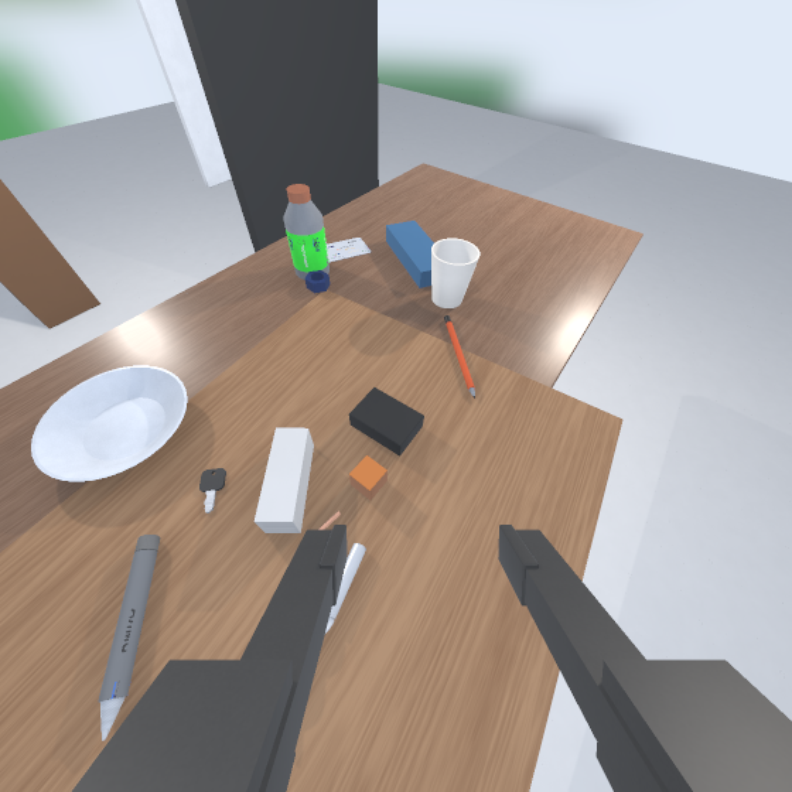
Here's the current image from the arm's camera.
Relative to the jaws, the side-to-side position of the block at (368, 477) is 0.036 meters left.
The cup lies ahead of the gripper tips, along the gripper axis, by 0.356 meters.
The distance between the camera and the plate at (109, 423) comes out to 0.376 meters.
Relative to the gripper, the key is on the left.
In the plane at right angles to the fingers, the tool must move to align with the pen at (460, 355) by 0.073 meters right and 0.070 meters up.
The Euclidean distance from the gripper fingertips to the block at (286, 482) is 0.211 meters.
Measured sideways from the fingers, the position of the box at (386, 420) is 0.020 meters left.
